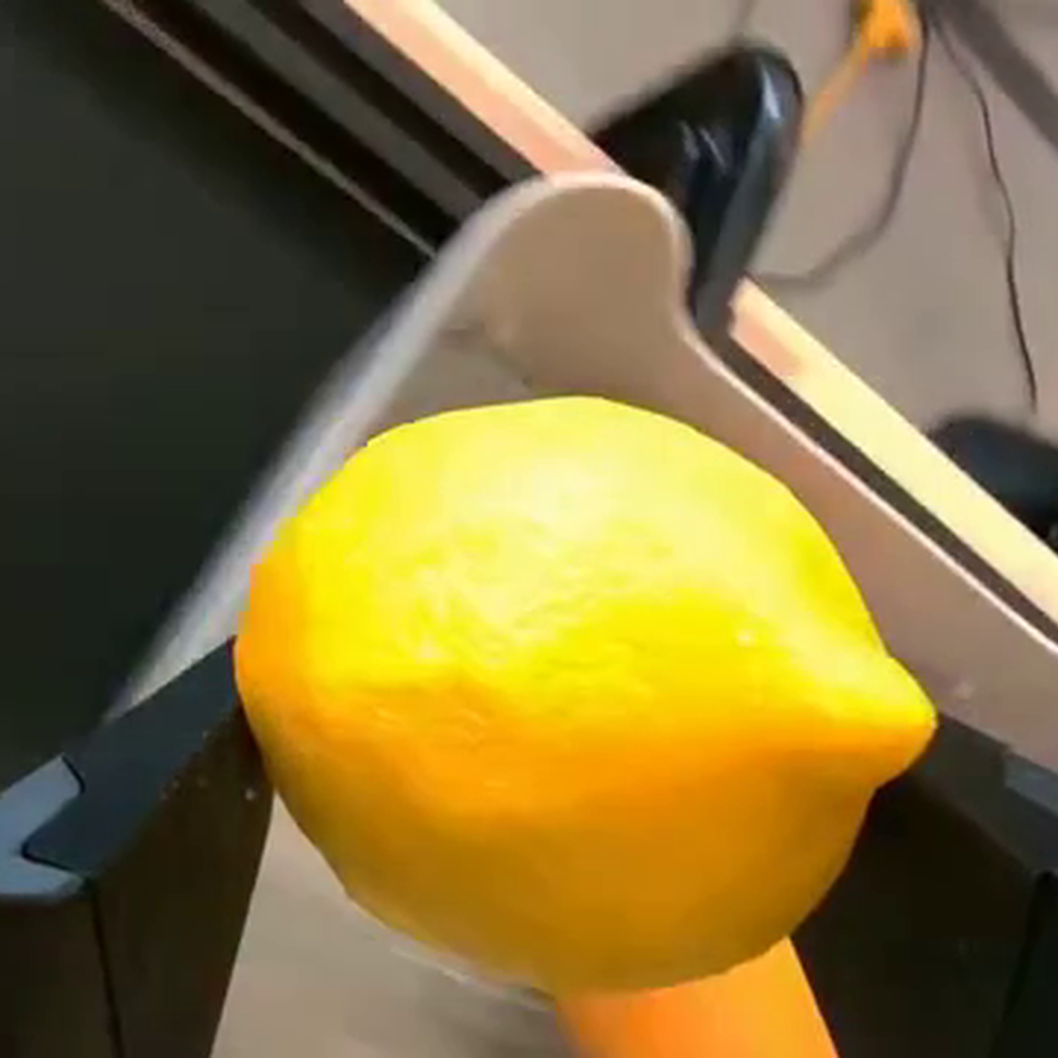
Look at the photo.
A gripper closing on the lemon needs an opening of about 2.2 inches.
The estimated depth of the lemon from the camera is 2.8 inches.
